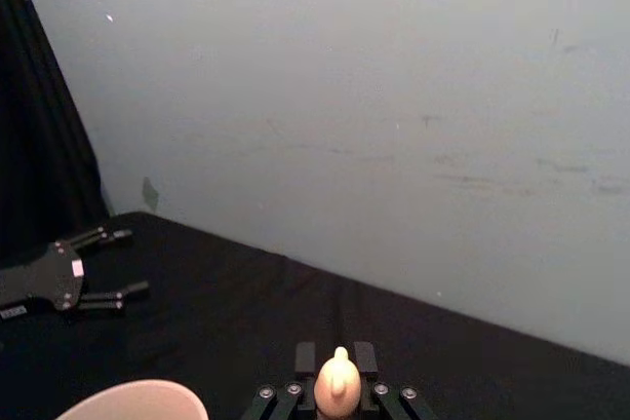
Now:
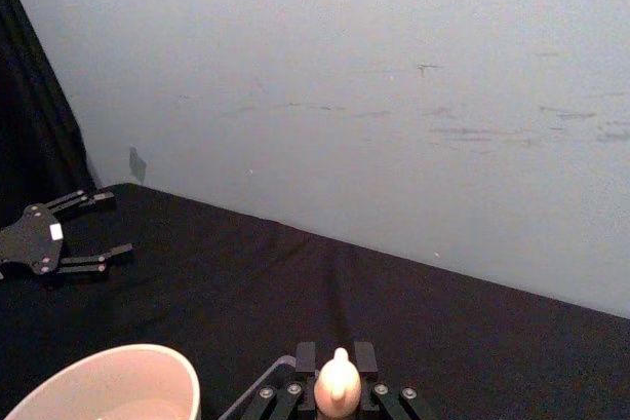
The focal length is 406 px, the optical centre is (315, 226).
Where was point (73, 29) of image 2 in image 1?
[96, 67]
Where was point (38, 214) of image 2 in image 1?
[61, 250]
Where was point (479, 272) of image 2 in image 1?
[481, 312]
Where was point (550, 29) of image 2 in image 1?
[544, 90]
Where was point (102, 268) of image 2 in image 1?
[119, 305]
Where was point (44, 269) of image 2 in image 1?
[65, 305]
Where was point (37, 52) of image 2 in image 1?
[60, 87]
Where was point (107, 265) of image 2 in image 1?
[124, 302]
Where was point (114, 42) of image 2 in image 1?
[134, 81]
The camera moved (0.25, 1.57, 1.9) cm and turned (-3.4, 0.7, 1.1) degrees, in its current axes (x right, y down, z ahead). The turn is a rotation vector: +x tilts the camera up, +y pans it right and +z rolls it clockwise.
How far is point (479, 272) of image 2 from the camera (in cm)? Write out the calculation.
In image 1: (481, 312)
Lens distortion: small
Corrected for the turn = (481, 312) rotated by (3.4, -0.7, -1.1) degrees = (475, 284)
Shift in y = 284 - 272 = 12 px
Pixels from centre = 284 - 226 = 58 px
Depth = (focal length * move down - pixels from centre * move ahead) / shift = (406 * 1.57 - 58 * 1.9) / 12 = (637.42 - 110.2) / 12 = 527.22 / 12 = 43.9 cm
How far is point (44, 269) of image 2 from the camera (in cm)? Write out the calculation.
In image 1: (65, 305)
Lens distortion: small
Corrected for the turn = (65, 305) rotated by (3.4, -0.7, -1.1) degrees = (62, 286)
Shift in x = 62 - 44 = 18 px
Pixels from centre = 62 - 315 = -253 px
Depth = (focal length * move right - pixels from centre * move ahead) / shift = (406 * 0.25 - (-253) * 1.9) / 18 = (101.5 - (-480.7)) / 18 = 582.2 / 18 = 32.3 cm
